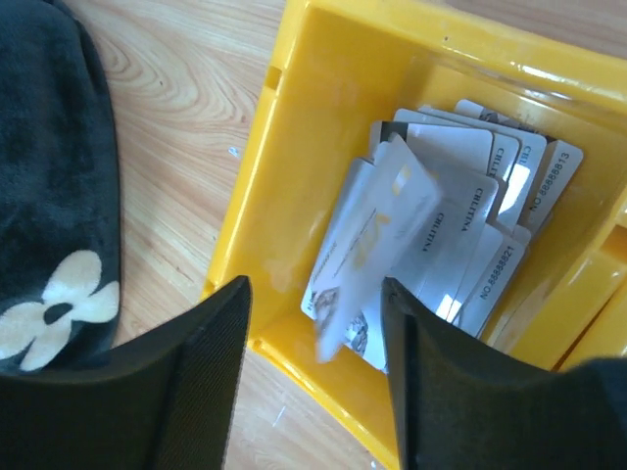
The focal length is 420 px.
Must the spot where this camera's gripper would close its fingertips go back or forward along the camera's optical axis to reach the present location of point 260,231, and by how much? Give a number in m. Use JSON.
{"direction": "forward", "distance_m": 0.023}

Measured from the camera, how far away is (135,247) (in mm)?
352

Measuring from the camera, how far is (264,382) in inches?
11.09

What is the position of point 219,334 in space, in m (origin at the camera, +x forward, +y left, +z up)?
(0.114, 0.025, -0.027)

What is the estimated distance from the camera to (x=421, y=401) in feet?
0.298

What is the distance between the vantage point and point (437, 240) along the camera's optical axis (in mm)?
171

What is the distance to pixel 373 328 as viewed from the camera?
0.637 feet

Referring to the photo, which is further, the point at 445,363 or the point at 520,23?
the point at 520,23

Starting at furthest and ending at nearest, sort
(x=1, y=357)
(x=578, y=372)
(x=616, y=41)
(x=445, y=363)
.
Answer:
(x=1, y=357)
(x=616, y=41)
(x=445, y=363)
(x=578, y=372)

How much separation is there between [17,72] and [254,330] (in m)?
0.243

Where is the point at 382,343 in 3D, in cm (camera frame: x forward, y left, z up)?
(19.2, -3.2, -5.0)

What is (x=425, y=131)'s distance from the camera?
6.70 inches

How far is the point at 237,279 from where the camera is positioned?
142mm

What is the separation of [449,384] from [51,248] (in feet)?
1.018

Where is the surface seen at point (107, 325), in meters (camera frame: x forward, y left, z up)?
(0.380, 0.182, -0.080)

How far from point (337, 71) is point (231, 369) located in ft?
0.351

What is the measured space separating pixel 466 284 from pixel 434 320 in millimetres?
72

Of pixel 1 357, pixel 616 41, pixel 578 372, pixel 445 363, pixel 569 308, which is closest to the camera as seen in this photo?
pixel 578 372

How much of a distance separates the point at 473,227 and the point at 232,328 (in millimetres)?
98

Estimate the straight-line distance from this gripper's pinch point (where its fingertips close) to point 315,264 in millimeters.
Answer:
63

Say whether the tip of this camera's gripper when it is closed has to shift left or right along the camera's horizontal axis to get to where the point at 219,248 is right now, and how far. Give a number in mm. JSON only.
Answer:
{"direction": "left", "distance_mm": 38}

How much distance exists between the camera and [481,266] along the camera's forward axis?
0.530ft

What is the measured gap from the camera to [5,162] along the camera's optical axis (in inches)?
10.72

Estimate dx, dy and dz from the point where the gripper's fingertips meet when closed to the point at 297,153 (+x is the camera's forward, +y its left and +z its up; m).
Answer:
(0.013, 0.007, 0.050)

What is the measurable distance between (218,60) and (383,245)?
0.166m

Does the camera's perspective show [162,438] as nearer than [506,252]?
Yes

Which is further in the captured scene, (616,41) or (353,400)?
(353,400)
